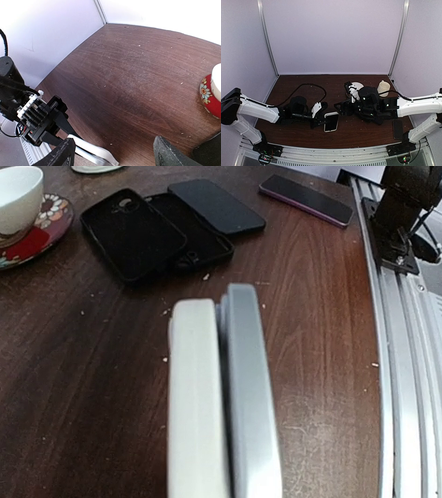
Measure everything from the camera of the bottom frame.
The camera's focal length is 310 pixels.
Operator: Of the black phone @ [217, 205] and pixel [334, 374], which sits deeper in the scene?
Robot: The black phone @ [217, 205].
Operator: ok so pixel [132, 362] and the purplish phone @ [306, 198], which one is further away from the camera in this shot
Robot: The purplish phone @ [306, 198].
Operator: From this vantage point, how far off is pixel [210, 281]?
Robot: About 30.7 cm.
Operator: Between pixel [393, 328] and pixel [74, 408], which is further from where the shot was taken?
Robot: Pixel [393, 328].
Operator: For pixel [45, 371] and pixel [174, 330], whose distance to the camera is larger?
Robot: Pixel [45, 371].
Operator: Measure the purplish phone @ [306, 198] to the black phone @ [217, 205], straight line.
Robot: About 15.0 cm.
